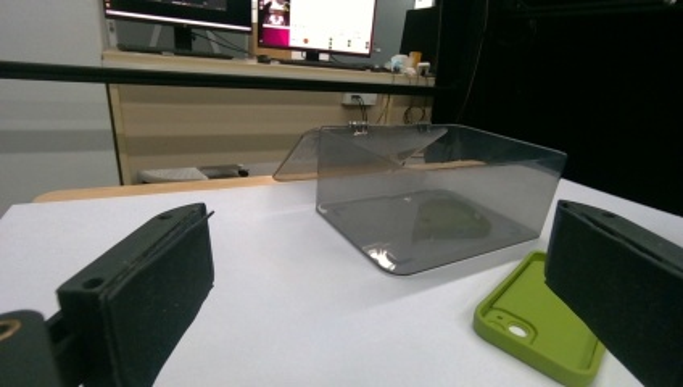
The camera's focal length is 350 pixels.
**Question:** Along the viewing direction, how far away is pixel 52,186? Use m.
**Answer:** 1.214

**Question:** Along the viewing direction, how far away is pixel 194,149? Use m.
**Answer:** 1.432

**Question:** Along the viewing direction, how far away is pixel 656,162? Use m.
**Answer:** 1.104

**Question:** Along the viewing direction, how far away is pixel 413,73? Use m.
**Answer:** 1.845

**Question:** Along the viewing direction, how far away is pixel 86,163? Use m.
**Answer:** 1.234

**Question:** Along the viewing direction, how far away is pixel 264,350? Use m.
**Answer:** 0.216

